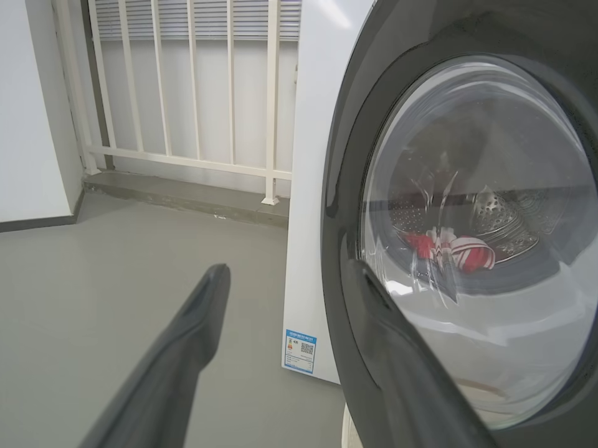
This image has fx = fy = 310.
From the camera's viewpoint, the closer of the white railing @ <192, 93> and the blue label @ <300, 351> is the blue label.
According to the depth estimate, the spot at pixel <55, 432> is 48.5 centimeters from the camera.
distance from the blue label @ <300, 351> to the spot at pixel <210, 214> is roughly 85.3 centimeters
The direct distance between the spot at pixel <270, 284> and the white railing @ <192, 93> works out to 82.1 centimeters.
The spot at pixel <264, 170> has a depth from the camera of 124.9 centimeters.
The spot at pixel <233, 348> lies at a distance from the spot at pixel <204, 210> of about 74.6 centimeters.
